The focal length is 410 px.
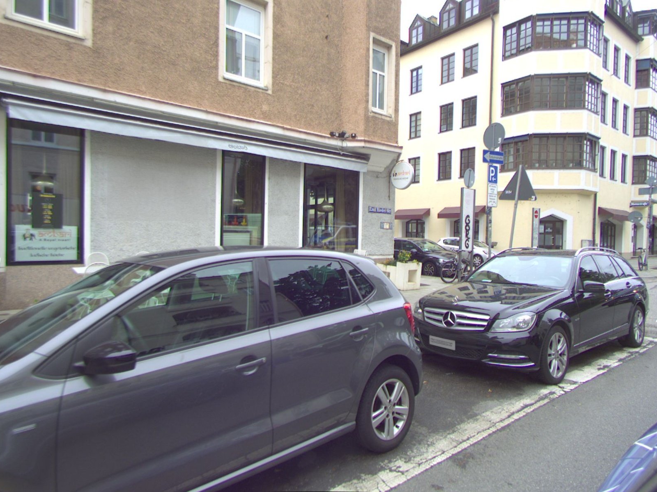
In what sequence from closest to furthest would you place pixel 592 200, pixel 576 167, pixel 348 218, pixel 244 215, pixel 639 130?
pixel 244 215
pixel 348 218
pixel 576 167
pixel 592 200
pixel 639 130

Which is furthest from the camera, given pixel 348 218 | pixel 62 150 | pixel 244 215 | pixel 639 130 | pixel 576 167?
pixel 639 130

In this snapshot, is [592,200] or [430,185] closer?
[592,200]

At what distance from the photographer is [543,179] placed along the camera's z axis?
74.9 ft

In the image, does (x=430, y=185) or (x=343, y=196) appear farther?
(x=430, y=185)

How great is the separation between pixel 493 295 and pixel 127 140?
702cm

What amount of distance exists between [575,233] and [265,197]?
20258 mm

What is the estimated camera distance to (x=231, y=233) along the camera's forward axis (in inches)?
382

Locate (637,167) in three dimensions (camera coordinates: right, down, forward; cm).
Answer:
(2117, -520, 2836)

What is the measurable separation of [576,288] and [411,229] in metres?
26.2

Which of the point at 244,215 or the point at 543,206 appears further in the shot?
the point at 543,206

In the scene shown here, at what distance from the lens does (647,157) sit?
2868 cm

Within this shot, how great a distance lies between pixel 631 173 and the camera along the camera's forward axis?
27.9 metres

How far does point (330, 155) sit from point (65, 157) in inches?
233

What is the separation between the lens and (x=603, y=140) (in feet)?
77.5

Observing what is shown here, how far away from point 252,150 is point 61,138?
12.1 feet

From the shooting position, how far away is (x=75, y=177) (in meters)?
7.76

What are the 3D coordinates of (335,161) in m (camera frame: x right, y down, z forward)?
(0.17, -2.15, 10.72)

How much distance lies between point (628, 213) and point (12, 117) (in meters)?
30.1

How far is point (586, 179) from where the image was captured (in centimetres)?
2250

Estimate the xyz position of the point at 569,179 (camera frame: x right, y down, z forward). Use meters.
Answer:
(13.20, -3.53, 22.62)

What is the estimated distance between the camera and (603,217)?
24978 millimetres

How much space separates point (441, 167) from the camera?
28.4 m
